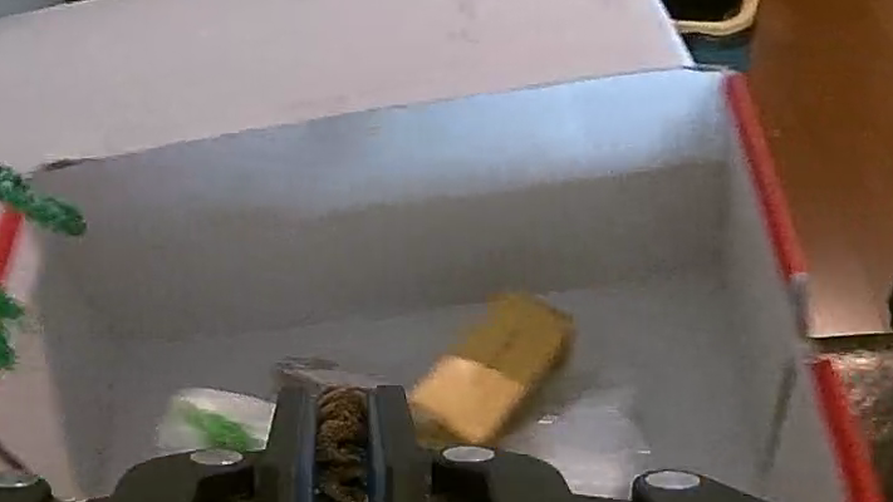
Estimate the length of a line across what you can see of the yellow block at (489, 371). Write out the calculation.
Physical span: about 3.6 cm
Edges: (458, 341), (530, 410)
Span in the image = sqrt((530 - 458)^2 + (410 - 341)^2) = 100 px
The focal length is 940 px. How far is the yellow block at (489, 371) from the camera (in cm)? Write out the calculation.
Distance = focal length * physical span / span in the image = 940 * 3.6 / 100 = 33.8 cm
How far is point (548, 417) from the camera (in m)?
0.330
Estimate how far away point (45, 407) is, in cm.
35.1
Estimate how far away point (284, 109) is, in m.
0.529
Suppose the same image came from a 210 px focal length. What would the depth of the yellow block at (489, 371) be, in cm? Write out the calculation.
Distance = focal length * physical span / span in the image = 210 * 3.6 / 100 = 7.6 cm
